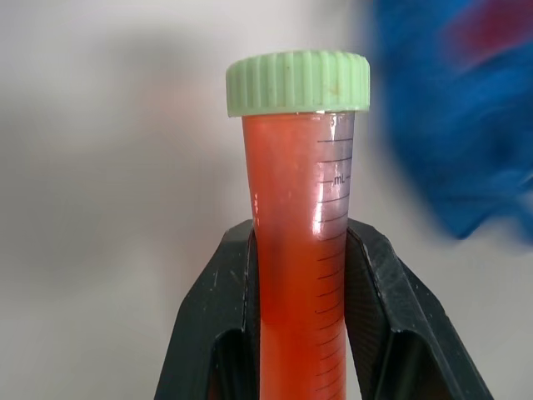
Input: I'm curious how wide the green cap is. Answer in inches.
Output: Approx. 0.5in.
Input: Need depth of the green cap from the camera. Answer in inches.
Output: Approx. 2.6in.
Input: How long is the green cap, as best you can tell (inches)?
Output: Approx. 1.3in.
